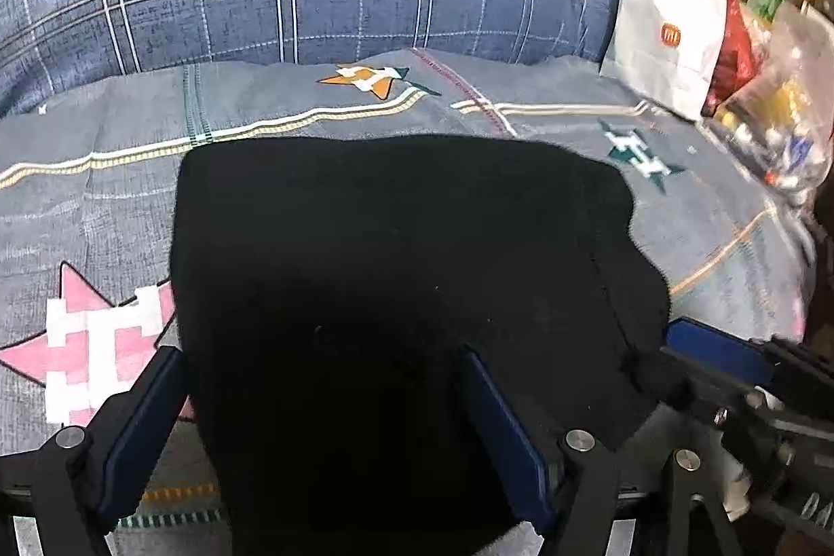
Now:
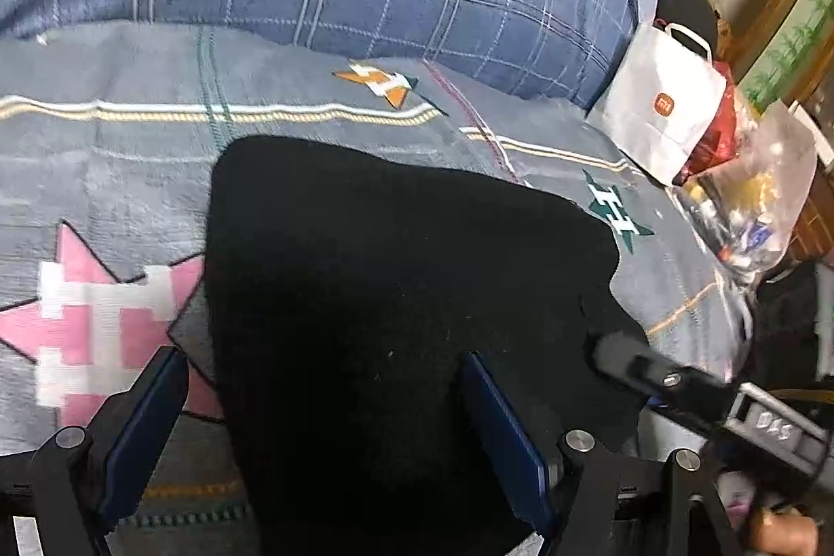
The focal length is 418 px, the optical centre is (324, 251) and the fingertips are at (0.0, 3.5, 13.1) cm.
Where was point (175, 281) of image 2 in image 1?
[162, 298]
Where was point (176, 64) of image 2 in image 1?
[162, 105]
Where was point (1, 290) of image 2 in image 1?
[14, 329]
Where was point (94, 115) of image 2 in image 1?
[89, 166]
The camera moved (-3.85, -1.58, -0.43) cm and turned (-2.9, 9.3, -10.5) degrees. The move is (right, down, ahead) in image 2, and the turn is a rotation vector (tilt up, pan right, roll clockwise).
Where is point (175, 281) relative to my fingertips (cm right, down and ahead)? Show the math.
Match in image 1: (162, 298)
Lens distortion: small
Without the rotation = (162, 298) rotated by (2.9, -9.3, 10.5) degrees = (74, 241)
Disparity in x = 74 - 175 = -101 px
Pixels from centre = 74 - 324 = -250 px
Depth = (focal length * move right - pixels from centre * move ahead) / disparity = (418 * (-3.85) - (-250) * (-0.43)) / (-101) = (-1609.3 - 107.5) / (-101) = -1716.8 / (-101) = 17.0 cm
Right of the camera ~ -6.4 cm
Down from the camera ~ 1.3 cm
Offset = (right, down, depth) - fingertips = (-6.4, 1.3, 17.0) - (0.0, 3.5, 13.1) = (-6.4, -2.2, 3.9) cm
Would closing now pinch that exact spot? no
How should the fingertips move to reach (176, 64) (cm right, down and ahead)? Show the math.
Match in image 1: (162, 105)
Lens distortion: large, but it mostly cancels out here
Without the rotation = (162, 105) rotated by (2.9, -9.3, 10.5) degrees = (109, 32)
Disparity in x = 109 - 176 = -67 px
Pixels from centre = 109 - 324 = -215 px
Depth = (focal length * move right - pixels from centre * move ahead) / disparity = (418 * (-3.85) - (-215) * (-0.43)) / (-67) = (-1609.3 - 92.45) / (-67) = -1701.75 / (-67) = 25.4 cm
Right of the camera ~ -10.2 cm
Down from the camera ~ -12.9 cm
Offset = (right, down, depth) - fingertips = (-10.2, -12.9, 25.4) - (0.0, 3.5, 13.1) = (-10.2, -16.4, 12.3) cm
Would closing now pinch that exact spot? no
